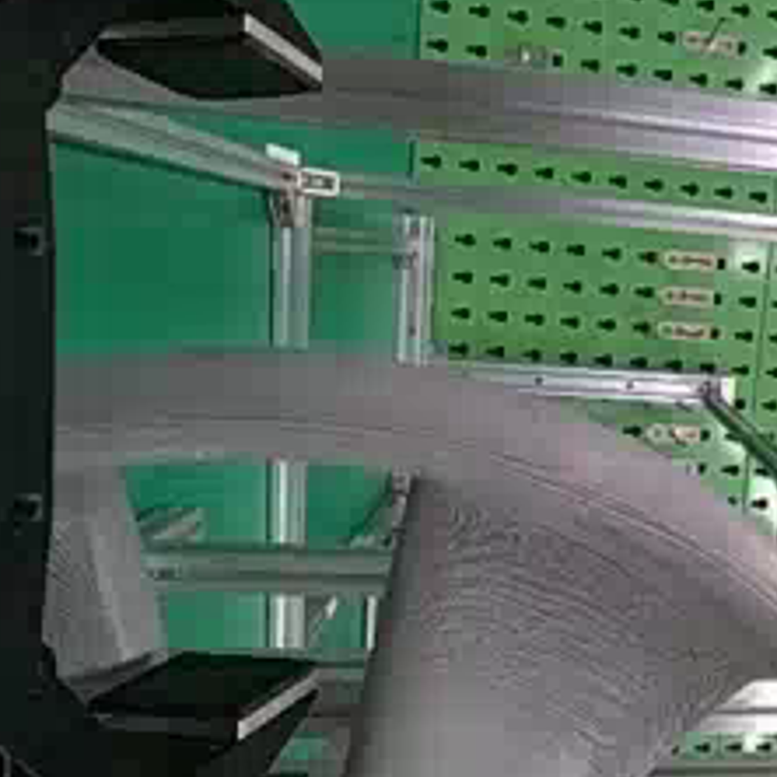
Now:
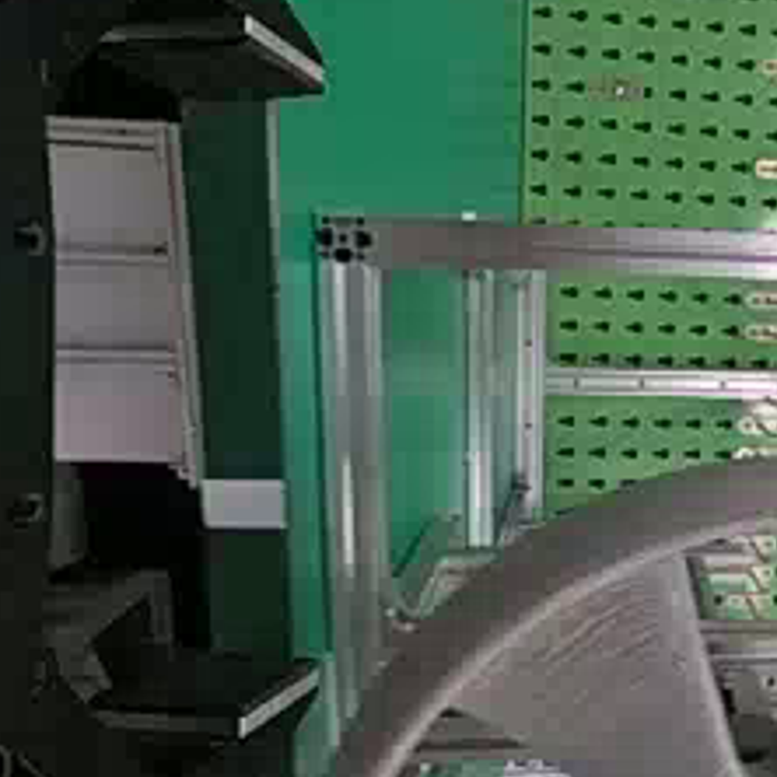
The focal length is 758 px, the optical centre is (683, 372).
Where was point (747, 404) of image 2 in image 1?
[657, 410]
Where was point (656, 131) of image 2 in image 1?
hidden
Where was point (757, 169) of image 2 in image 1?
hidden
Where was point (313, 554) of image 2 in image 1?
out of view
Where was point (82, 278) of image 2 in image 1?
out of view
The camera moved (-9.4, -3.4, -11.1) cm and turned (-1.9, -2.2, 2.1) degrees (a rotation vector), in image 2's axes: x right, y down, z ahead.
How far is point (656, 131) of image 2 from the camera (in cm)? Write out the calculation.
Same point in image 1: hidden, so can't triangulate
Estimated depth ≈ 112.8 cm
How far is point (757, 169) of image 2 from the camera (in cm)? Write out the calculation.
Same point in image 1: hidden, so can't triangulate
Estimated depth ≈ 115.3 cm
